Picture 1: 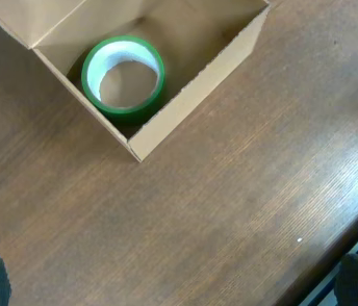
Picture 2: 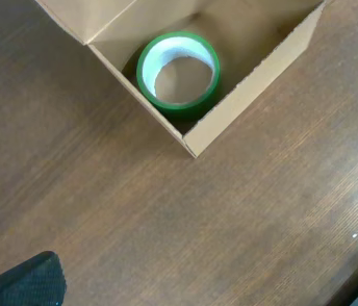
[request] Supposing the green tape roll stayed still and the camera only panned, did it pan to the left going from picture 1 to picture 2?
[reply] yes
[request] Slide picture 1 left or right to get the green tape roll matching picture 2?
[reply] right
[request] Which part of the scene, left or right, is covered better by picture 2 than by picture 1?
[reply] left
